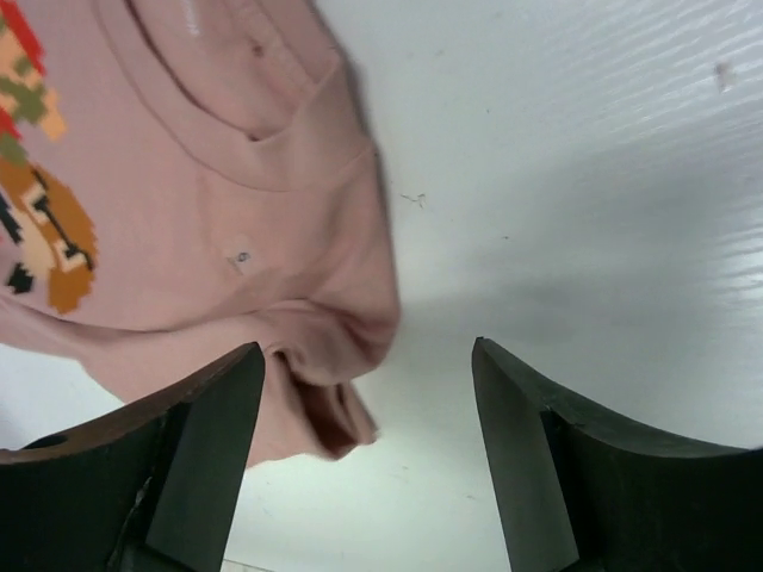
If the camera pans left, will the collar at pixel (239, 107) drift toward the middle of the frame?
yes
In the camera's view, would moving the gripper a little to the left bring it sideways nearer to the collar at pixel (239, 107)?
yes
